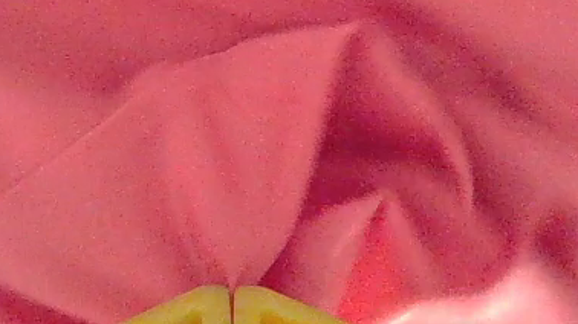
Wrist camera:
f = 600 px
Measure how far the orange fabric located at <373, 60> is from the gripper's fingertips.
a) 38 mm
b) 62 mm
b)
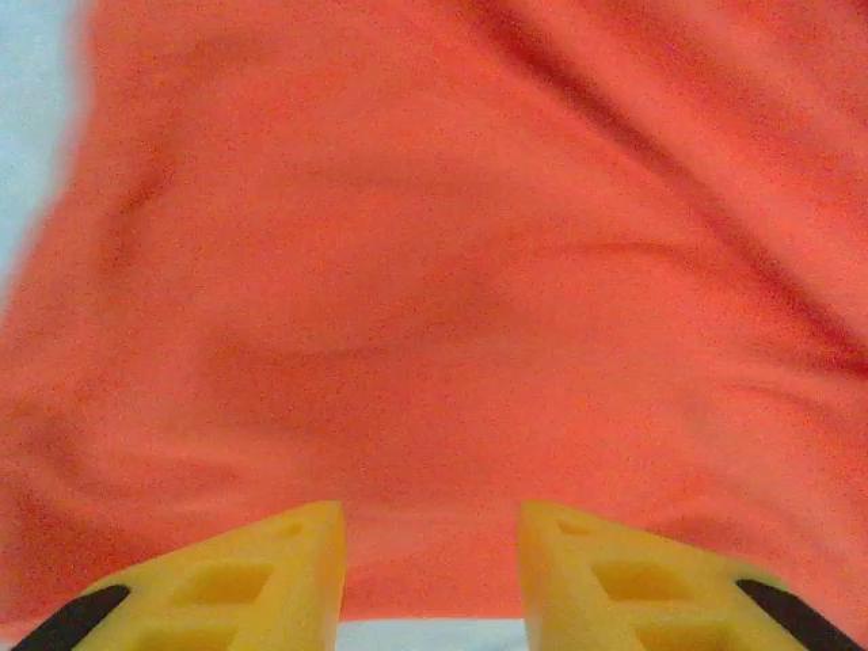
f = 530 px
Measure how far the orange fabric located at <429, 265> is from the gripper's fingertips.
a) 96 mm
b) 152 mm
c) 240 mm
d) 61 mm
d)
